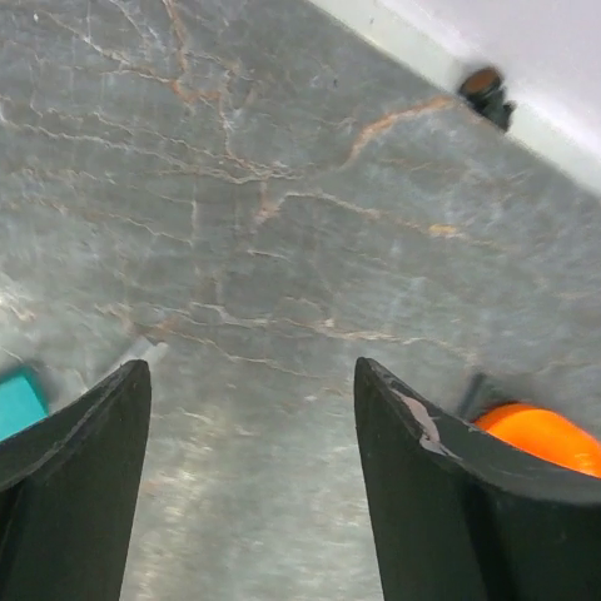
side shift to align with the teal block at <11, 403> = 0.11 m to the left.
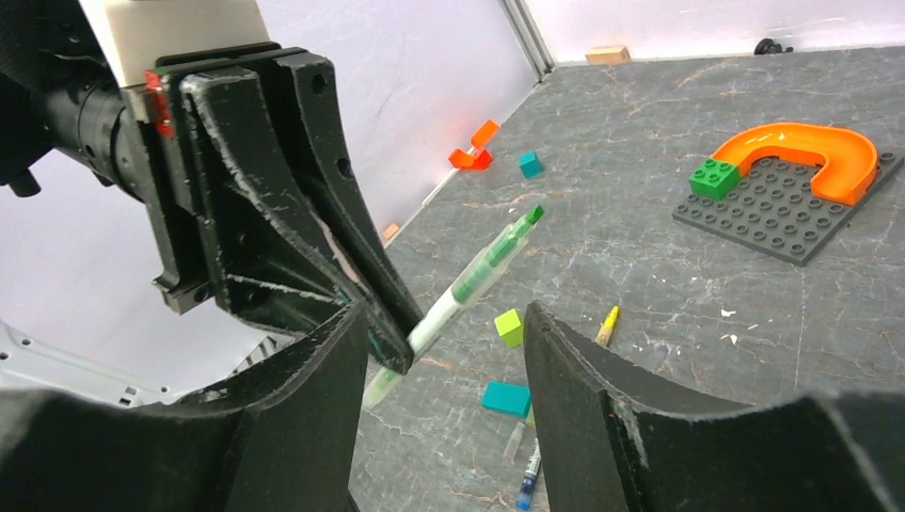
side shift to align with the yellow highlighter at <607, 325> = 0.15 m to the right.
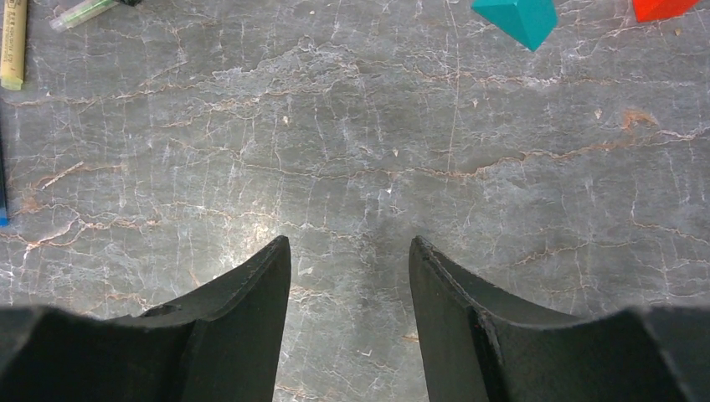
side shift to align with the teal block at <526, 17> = 0.10 m to the right.
